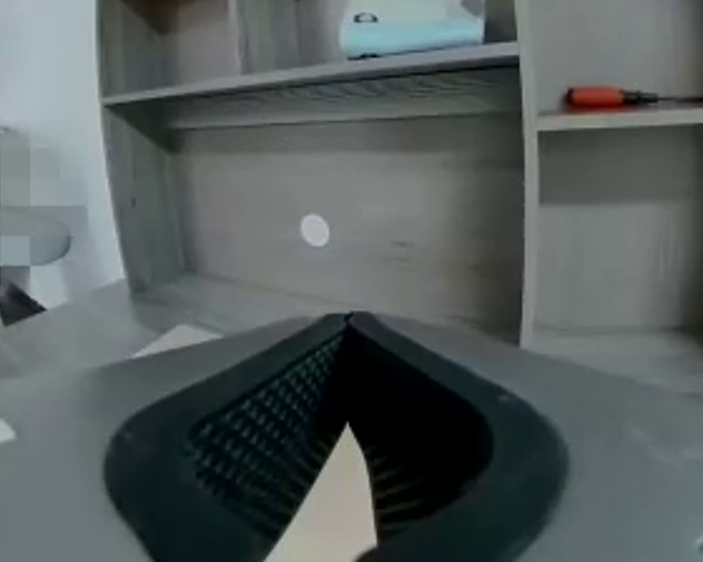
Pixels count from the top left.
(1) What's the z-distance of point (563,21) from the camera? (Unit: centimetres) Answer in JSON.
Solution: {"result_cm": 31.1}
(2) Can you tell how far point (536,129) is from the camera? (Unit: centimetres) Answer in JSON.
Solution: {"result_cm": 27.3}
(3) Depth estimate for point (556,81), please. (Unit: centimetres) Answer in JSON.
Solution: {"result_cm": 34.7}
